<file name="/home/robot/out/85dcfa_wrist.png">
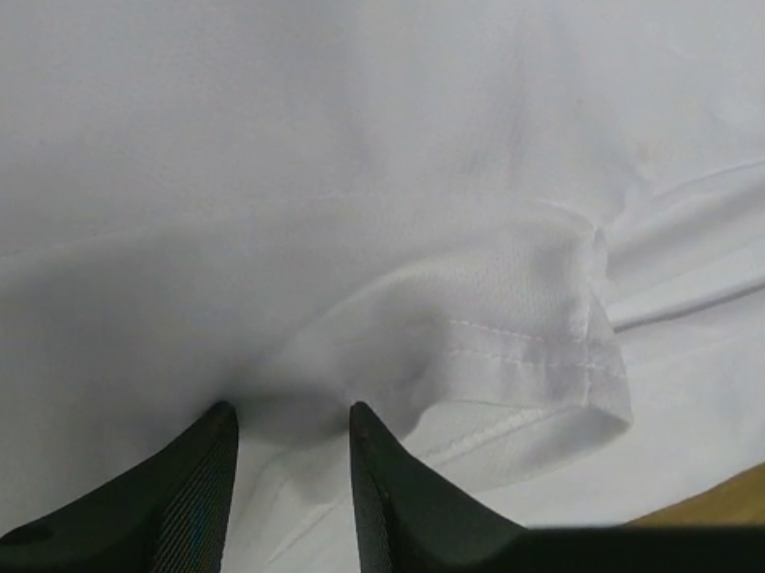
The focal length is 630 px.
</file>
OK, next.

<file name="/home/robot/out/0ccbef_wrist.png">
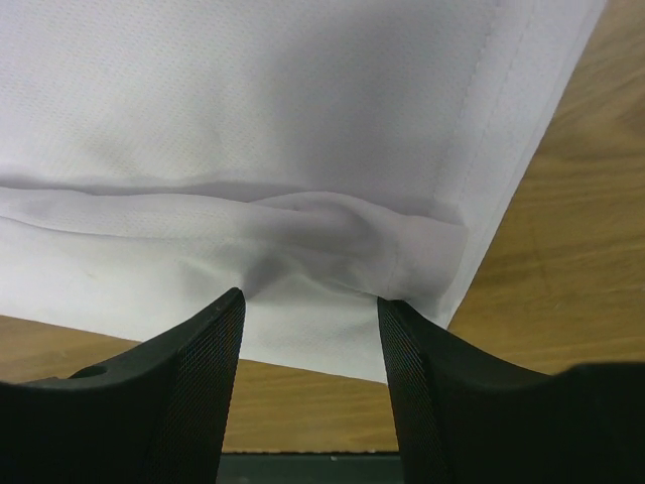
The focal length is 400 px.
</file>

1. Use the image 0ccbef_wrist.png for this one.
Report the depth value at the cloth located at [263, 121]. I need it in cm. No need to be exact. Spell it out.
Eleven centimetres
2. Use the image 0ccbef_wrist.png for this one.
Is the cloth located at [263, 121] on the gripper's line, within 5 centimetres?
Nope
